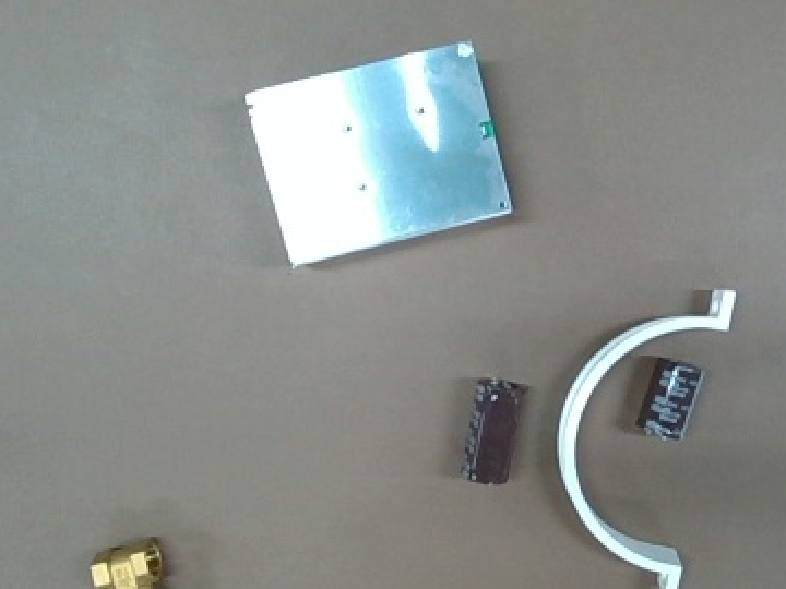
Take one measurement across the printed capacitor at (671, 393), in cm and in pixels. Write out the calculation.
Actual size ≈ 4.7 cm
Edge pixels: (658, 436), (681, 363)
Size in pixels = √((681 - 658)² + (436 - 363)²) = 77 px
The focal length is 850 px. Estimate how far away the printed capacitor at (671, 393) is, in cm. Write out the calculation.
Distance = focal length · actual size / size in pixels = 850 · 4.7 / 77 = 51.9 cm
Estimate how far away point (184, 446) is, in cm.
52.5
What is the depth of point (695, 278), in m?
0.54
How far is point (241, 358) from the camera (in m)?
0.52
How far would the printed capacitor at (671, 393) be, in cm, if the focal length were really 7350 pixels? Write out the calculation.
Distance = focal length · actual size / size in pixels = 7350 · 4.7 / 77 = 448.6 cm
